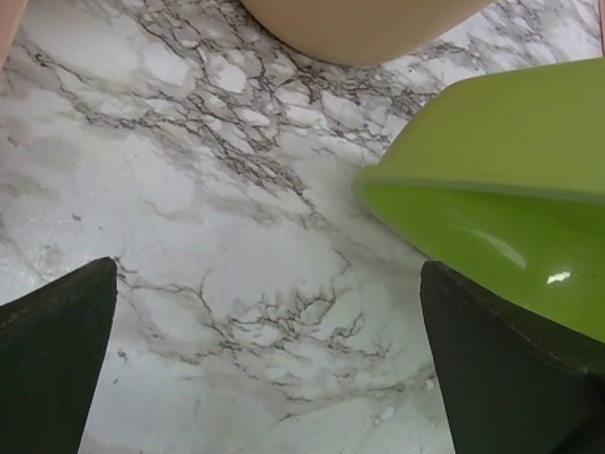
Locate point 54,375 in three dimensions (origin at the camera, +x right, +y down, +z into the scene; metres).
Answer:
(-0.053, 0.032, 0.110)

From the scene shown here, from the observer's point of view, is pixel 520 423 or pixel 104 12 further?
pixel 104 12

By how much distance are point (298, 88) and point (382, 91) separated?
0.255 ft

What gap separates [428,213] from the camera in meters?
0.313

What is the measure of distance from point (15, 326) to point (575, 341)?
3.96 inches

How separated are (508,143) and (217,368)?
20.7 centimetres

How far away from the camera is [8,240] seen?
0.271 meters

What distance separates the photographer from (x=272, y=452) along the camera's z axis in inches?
12.55

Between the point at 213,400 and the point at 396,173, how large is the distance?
0.565ft

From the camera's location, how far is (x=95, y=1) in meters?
0.315

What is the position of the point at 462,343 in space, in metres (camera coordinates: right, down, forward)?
(0.036, 0.026, 0.116)

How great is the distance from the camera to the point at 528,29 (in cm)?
52.0

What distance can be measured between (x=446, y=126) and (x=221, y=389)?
0.649 feet

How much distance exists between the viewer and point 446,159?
0.229 meters

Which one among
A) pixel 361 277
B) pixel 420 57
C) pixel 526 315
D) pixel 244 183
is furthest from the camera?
pixel 420 57

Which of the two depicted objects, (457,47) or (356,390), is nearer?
(356,390)

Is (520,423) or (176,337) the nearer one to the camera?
(520,423)

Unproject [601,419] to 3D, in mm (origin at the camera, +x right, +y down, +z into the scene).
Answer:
(37, 24, 65)

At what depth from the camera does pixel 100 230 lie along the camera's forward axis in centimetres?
29.4

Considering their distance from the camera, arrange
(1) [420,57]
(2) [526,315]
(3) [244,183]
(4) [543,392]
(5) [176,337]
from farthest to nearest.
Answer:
1. (1) [420,57]
2. (3) [244,183]
3. (5) [176,337]
4. (2) [526,315]
5. (4) [543,392]

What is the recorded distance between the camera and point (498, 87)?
24.1 cm

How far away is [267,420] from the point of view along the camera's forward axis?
321 mm

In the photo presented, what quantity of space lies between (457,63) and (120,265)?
34.1 centimetres
